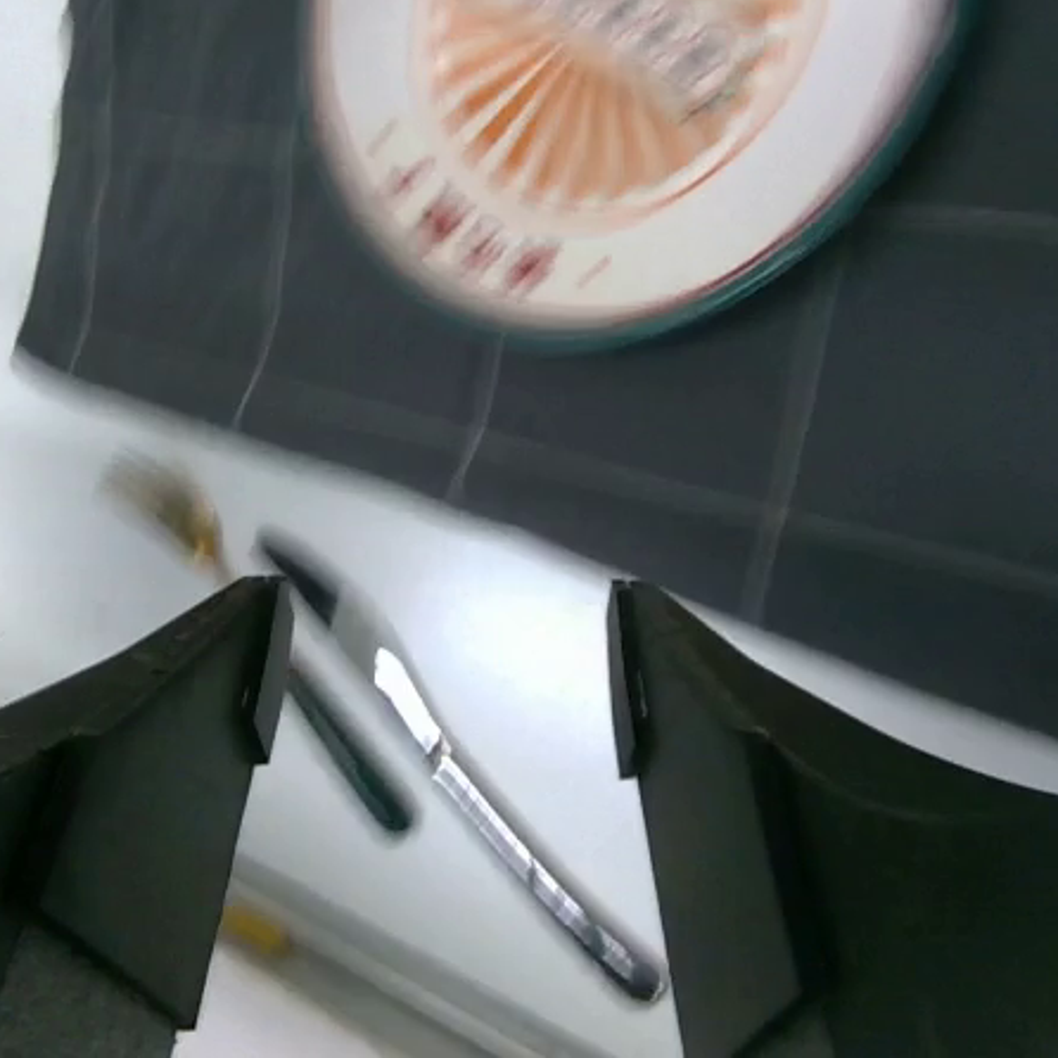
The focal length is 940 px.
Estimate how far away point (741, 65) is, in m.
0.258
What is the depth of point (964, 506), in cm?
24.6
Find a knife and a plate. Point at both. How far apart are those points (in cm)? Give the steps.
Knife: pixel (342, 608), depth: about 35.9 cm
Plate: pixel (589, 126), depth: about 28.1 cm
Offset in the image plane: about 17.8 cm
Depth offset = 35.9 - 28.1 = 7.8 cm
Distance = sqrt(offset in the image plane^2 + depth offset^2) = sqrt(17.8^2 + 7.8^2) = 19.4 cm
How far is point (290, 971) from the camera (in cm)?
39.7
